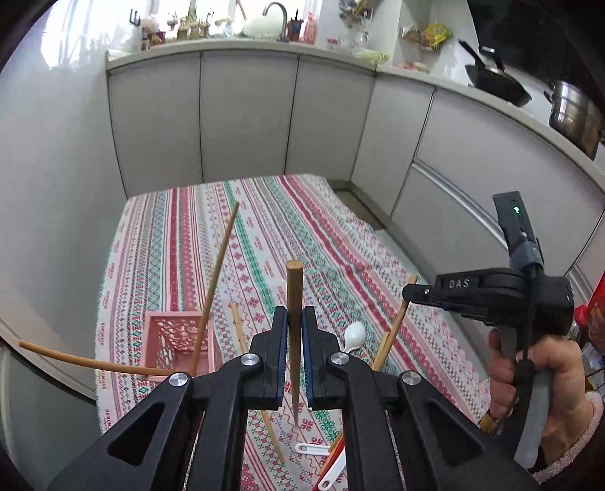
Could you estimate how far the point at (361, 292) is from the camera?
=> roughly 40.5 cm
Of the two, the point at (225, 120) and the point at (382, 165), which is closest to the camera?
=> the point at (225, 120)
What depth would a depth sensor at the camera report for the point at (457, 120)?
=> roughly 56.4 cm
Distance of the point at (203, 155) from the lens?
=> roughly 91.3 cm
